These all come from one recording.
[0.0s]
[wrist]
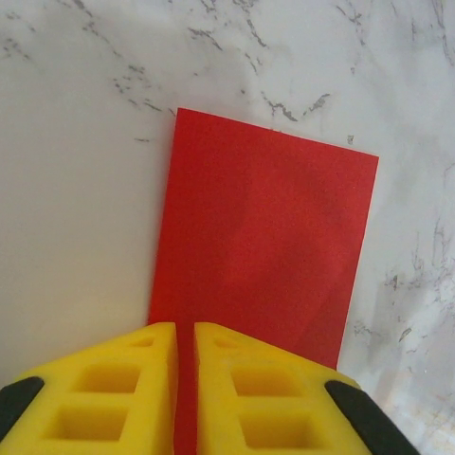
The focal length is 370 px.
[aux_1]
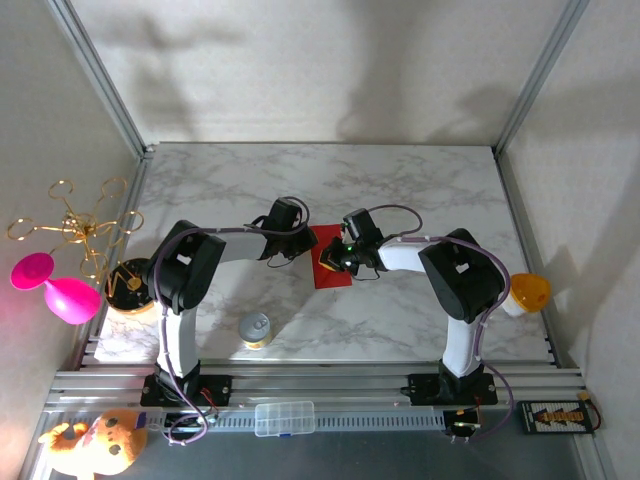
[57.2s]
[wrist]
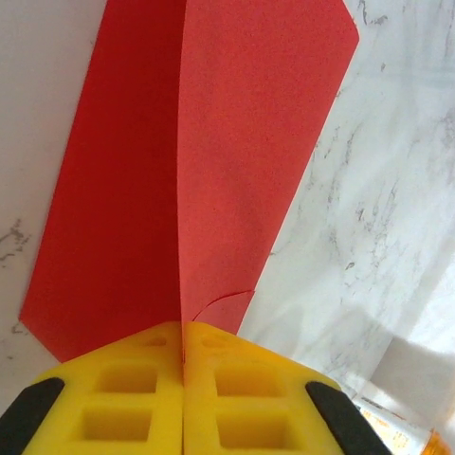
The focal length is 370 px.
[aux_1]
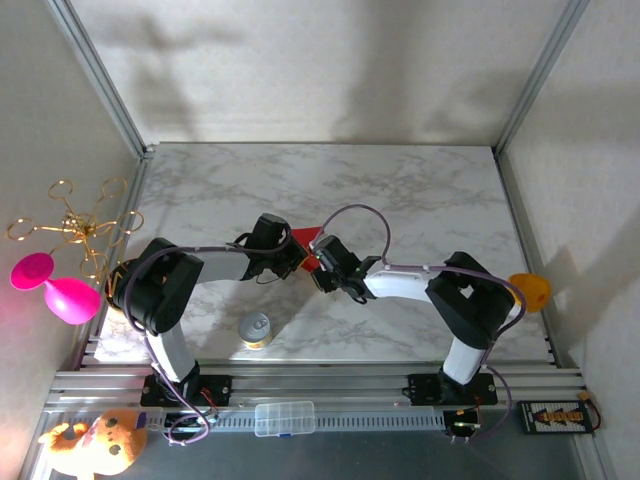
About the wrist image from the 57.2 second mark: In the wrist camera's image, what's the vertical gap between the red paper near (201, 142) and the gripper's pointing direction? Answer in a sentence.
You need 4.5 cm up.
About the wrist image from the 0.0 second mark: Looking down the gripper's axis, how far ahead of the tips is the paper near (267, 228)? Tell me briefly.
2.5 cm forward.
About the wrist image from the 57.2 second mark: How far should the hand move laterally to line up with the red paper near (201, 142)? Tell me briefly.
About 0.4 cm to the right.
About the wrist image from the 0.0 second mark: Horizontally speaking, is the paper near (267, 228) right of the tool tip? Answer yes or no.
Yes
